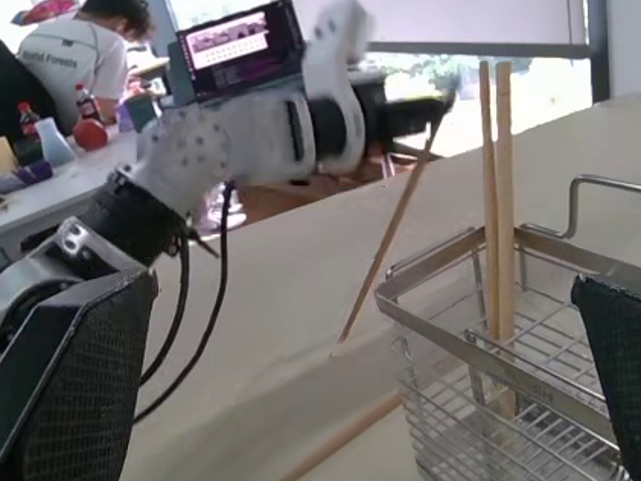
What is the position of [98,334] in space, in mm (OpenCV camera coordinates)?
(-29, 12, 75)

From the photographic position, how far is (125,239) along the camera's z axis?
14.52 inches

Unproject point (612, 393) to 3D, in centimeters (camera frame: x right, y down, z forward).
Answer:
(4.4, 2.3, 9.4)

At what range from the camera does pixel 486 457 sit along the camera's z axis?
28.4 cm

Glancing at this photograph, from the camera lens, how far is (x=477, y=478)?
0.323 metres

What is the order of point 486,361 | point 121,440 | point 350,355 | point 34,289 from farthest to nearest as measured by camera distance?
1. point 350,355
2. point 34,289
3. point 486,361
4. point 121,440

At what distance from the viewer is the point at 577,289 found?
104mm

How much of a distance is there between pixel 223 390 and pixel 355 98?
0.244 meters

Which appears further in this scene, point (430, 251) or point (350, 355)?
point (350, 355)

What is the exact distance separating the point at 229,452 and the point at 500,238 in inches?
9.22

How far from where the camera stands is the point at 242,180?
40.3 cm

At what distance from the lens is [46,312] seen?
0.240ft

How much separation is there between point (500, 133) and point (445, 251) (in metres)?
0.068

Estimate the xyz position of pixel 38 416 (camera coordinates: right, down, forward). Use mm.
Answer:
(-29, 18, 60)

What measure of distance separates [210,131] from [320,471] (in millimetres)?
228

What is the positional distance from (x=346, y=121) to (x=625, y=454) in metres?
0.338

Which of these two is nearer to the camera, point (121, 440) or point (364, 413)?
point (121, 440)

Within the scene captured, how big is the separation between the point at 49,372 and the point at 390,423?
1.184ft

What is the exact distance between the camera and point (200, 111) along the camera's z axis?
38.6cm

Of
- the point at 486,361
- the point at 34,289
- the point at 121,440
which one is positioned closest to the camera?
the point at 121,440

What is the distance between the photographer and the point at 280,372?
1.555 ft

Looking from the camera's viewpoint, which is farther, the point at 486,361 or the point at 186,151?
the point at 186,151

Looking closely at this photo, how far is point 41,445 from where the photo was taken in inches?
2.35
